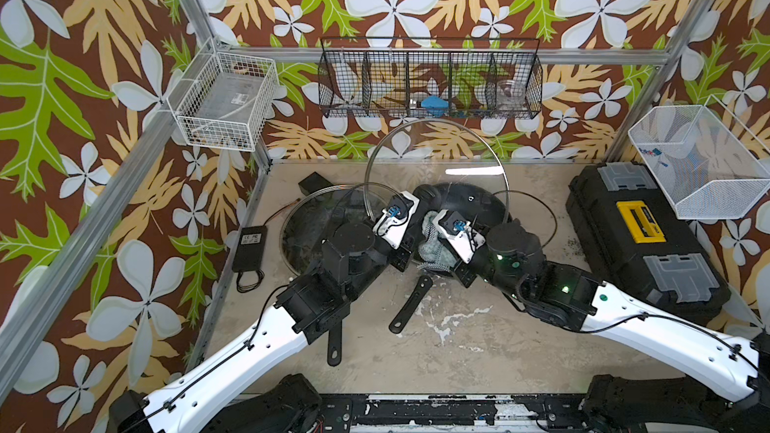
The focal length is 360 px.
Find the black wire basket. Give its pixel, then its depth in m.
(410, 78), 0.990 m
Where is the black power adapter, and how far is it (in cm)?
(249, 256), 99.8 cm
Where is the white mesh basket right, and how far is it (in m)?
(708, 164), 0.835 m
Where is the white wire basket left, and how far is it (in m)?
(226, 101), 0.874 m
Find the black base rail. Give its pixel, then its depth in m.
(458, 414), 0.767 m
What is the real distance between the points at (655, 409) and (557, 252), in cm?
50.3
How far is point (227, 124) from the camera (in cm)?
77.2
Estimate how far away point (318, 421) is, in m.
0.74
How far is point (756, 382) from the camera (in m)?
0.40
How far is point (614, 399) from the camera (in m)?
0.62
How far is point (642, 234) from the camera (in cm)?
83.9
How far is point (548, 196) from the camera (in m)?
1.15
